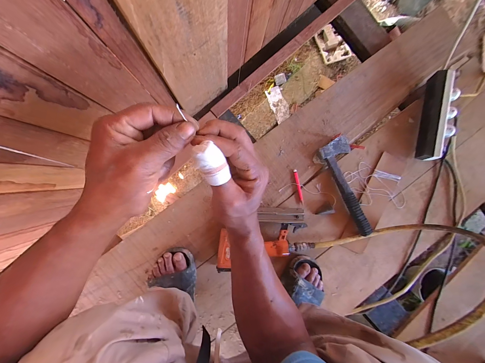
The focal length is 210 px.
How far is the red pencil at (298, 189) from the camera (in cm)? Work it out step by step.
Edges: (294, 169), (302, 205)
Actual span across the line of sight ≈ 10.6 cm
Span in pixels = √((302 − 294)² + (205 − 169)²) = 37 px
Distance from the camera = focal length × actual span / span in pixels = 210 × 10.6 / 37 = 60.2 cm
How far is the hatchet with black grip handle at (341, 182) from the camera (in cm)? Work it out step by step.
Edges: (327, 144), (372, 232)
Actual span across the line of sight ≈ 28.3 cm
Span in pixels = √((372 − 327)² + (232 − 144)²) = 99 px
Distance from the camera = focal length × actual span / span in pixels = 210 × 28.3 / 99 = 60.0 cm
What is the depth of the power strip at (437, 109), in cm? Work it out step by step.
Edges: (446, 69), (432, 160)
Actual span across the line of sight ≈ 26.7 cm
Span in pixels = √((446 − 432)² + (160 − 69)²) = 92 px
Distance from the camera = focal length × actual span / span in pixels = 210 × 26.7 / 92 = 60.9 cm
